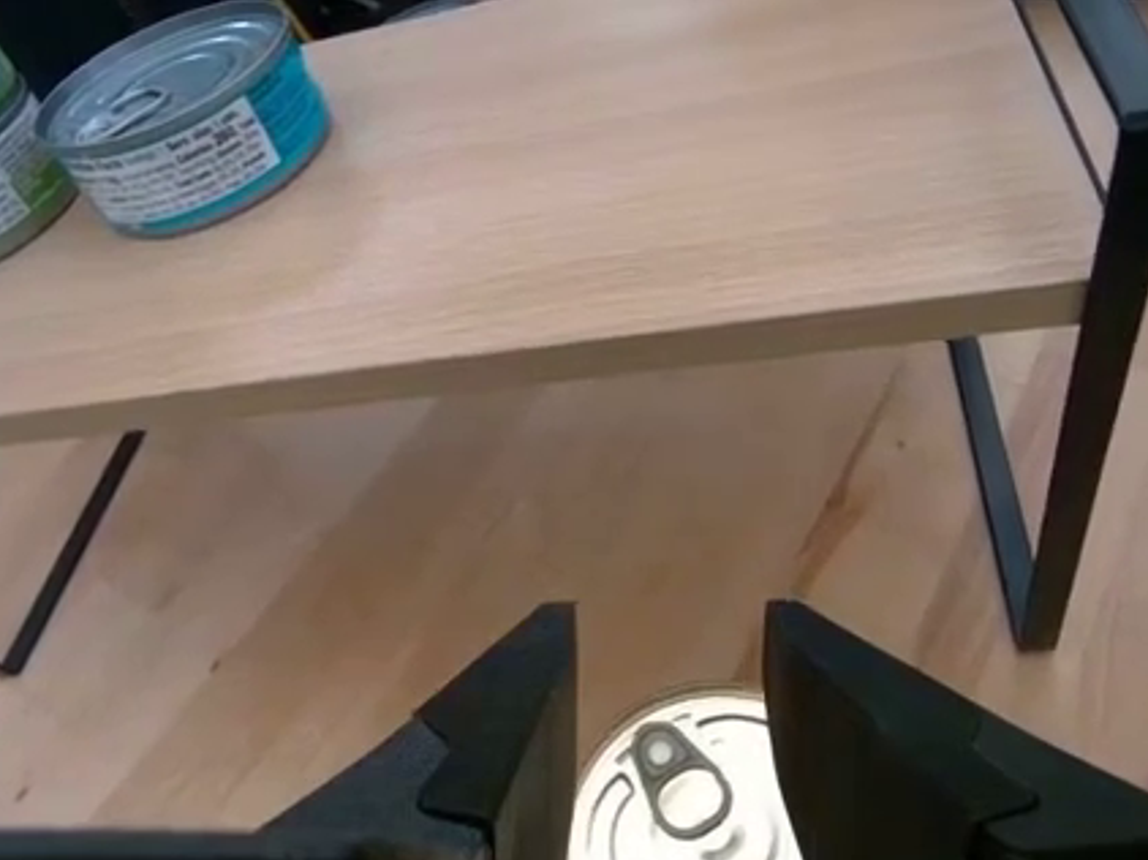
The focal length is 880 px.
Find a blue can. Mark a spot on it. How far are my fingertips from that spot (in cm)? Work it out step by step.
Where the fingertips would meet: at (657, 648), depth ≈ 11.0 cm
Blue can: at (183, 121), depth ≈ 23.8 cm
Forward = object depth - fingertip depth = 23.8 - 11.0 = 12.8 cm
Right of the fingertips ≈ -11.7 cm
Down from the fingertips ≈ -12.1 cm
Distance = sqrt(forward^2 + right^2 + down^2) = sqrt(12.8^2 + (-11.7)^2 + (-12.1)^2) = 21.1 cm
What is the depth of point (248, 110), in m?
0.250
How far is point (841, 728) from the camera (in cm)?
7.8
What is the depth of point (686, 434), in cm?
36.5
